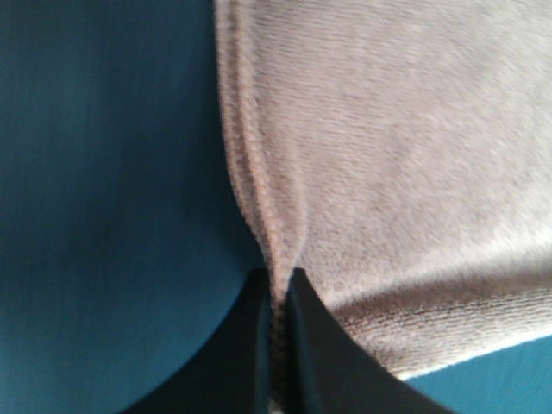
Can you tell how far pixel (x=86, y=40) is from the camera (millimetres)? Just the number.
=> 100
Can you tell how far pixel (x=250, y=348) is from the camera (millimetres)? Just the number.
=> 78
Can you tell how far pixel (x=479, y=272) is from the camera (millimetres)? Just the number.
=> 139
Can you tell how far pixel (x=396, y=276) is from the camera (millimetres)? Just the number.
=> 133
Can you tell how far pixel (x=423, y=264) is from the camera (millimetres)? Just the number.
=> 135
